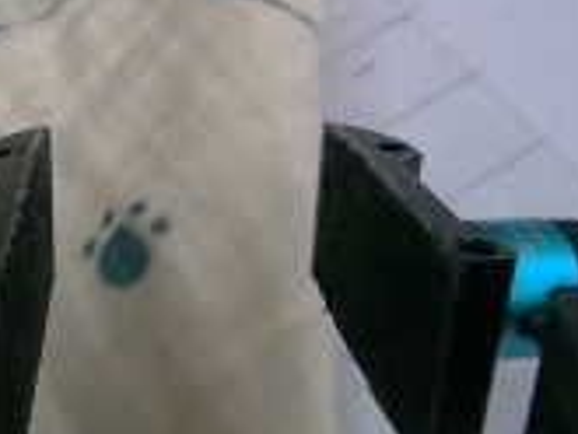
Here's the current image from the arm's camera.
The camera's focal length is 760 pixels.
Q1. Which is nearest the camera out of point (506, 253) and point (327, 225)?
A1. Point (506, 253) is nearer the lens.

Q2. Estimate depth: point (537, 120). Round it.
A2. Point (537, 120) sits about 16 cm away.

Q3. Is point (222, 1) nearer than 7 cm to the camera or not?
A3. No

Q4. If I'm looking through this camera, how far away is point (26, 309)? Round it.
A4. 8 cm.

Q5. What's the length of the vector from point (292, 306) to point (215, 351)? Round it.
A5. Close to 2 cm.

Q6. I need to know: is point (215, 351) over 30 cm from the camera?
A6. No

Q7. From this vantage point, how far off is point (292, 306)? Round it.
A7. Roughly 11 cm from the viewpoint.

